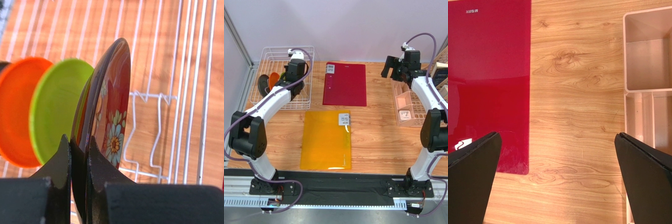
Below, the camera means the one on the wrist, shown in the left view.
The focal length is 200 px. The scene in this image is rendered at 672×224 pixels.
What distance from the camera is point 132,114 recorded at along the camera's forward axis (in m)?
0.326

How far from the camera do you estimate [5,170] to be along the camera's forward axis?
34.0 cm

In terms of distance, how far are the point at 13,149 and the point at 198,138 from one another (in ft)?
0.829

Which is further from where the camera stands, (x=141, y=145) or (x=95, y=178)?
(x=141, y=145)

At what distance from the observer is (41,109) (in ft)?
0.679

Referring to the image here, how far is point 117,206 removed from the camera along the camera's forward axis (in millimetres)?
32

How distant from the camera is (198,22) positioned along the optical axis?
13.46 inches

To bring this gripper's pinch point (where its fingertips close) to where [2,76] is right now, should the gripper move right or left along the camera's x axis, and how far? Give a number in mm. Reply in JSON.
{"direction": "left", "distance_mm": 100}

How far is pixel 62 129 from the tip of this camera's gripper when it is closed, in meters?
0.102

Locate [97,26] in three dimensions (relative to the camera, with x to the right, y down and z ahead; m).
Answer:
(-0.027, -0.156, 0.371)

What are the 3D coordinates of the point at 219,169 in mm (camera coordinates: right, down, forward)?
(143, 78, 293)

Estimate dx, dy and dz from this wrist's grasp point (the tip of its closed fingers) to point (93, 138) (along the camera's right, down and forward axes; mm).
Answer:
(11, -4, -23)

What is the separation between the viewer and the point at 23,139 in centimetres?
25.3

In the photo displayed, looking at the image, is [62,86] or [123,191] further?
[62,86]

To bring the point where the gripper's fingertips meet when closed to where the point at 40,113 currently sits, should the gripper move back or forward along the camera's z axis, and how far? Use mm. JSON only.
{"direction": "forward", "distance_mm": 59}

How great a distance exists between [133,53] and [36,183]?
339mm

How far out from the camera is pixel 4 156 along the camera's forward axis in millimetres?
220

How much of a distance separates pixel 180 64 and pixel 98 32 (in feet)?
0.499

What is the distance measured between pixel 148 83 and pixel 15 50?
0.894ft

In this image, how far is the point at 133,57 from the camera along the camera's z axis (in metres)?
0.347

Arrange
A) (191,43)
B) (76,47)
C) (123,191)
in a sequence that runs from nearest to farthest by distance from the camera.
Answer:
(123,191) < (191,43) < (76,47)

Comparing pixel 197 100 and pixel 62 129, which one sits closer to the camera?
pixel 62 129

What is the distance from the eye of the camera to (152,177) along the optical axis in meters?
0.302

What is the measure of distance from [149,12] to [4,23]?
1.037 feet

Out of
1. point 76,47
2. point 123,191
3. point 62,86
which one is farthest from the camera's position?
point 76,47

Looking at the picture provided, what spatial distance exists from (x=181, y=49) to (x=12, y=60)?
0.314 m

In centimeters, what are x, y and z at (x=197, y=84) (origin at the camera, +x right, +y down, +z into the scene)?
(12.5, -4.0, 32.1)
